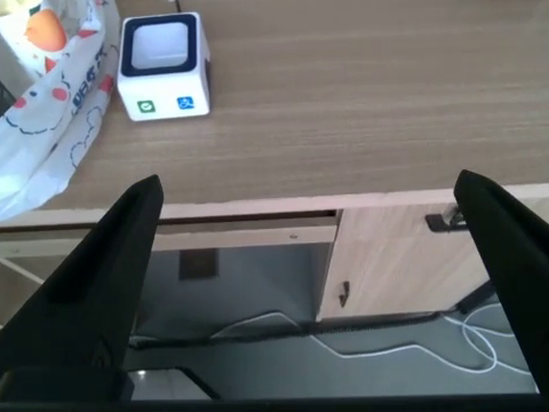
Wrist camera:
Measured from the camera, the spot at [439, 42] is 0.513 m away.
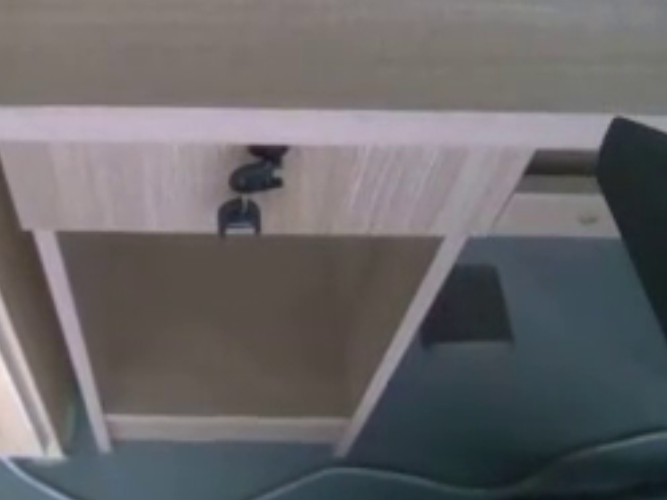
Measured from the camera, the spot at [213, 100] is 0.419 m away.
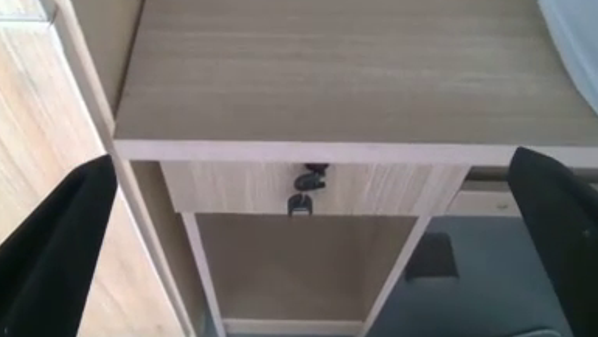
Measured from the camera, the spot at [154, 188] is 0.567 m away.
